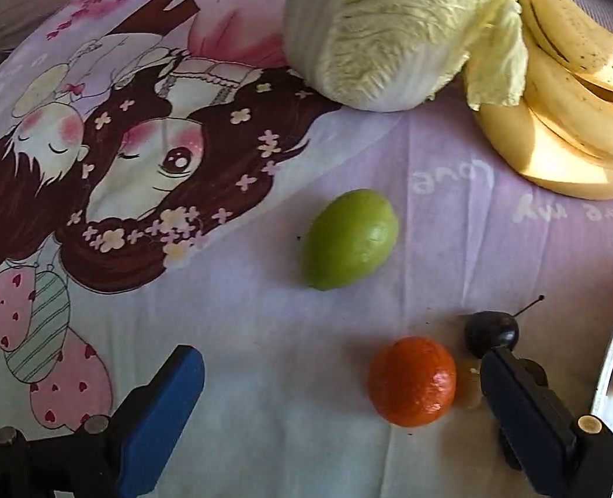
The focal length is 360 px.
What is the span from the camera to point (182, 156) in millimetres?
210

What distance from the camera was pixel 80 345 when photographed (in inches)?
6.70

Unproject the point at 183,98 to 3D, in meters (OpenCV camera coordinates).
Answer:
(-0.089, -0.106, 0.228)

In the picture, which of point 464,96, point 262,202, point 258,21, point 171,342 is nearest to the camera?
point 171,342

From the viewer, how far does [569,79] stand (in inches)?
5.83

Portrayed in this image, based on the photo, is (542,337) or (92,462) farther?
(542,337)

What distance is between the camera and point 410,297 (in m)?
0.174

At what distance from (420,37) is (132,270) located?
0.623 ft

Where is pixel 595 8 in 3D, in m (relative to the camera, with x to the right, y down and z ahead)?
(0.382, -0.335, 0.281)

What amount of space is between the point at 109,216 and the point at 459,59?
0.723 feet

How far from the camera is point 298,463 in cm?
14.6

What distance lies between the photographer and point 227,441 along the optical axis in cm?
15.2

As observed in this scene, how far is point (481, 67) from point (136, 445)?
18.6 cm

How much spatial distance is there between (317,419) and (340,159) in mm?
143

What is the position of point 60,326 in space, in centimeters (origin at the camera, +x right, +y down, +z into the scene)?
(-14.9, 4.5, 17.5)

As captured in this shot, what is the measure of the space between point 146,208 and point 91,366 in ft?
0.322

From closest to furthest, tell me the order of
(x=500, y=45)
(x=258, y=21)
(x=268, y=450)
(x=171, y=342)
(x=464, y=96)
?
(x=500, y=45), (x=268, y=450), (x=171, y=342), (x=464, y=96), (x=258, y=21)

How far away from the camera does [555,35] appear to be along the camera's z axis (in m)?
0.131

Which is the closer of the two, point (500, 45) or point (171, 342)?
point (500, 45)

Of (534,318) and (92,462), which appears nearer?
(92,462)

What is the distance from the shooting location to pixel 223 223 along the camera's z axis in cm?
19.4

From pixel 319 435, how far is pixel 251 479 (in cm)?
4.0

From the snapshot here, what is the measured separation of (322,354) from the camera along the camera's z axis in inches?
6.53
